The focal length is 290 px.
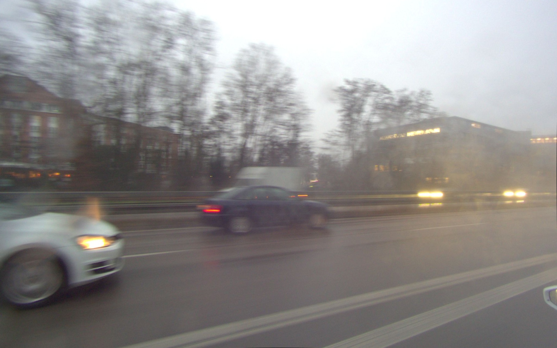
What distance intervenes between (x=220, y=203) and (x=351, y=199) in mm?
8076

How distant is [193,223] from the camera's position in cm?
739

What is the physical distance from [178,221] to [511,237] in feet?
29.1

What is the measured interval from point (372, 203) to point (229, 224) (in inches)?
365

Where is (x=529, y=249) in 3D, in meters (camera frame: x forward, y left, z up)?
(6.15, -5.36, -1.52)

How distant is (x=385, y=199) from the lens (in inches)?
600

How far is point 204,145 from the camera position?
1690 inches

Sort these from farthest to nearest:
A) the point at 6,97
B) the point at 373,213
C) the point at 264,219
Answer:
the point at 6,97 → the point at 373,213 → the point at 264,219

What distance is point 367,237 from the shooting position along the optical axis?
7456 mm

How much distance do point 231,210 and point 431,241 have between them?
17.1 ft

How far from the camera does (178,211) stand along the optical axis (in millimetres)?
7249

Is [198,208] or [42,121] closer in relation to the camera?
[198,208]

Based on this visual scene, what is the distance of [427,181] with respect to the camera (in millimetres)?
45388

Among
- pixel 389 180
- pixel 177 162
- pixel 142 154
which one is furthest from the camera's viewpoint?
pixel 389 180

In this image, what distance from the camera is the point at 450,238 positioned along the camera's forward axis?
23.5 feet

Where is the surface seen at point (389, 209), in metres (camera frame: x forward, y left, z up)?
(14.94, -5.69, -1.69)

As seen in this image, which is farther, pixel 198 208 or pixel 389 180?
pixel 389 180

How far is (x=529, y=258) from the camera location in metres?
5.54

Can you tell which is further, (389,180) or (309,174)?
(389,180)

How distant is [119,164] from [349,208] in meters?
26.7

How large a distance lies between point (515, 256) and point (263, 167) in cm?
1884

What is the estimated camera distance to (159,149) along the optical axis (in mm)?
36625

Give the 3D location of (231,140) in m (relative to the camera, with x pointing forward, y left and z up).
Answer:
(36.06, 6.17, 4.36)
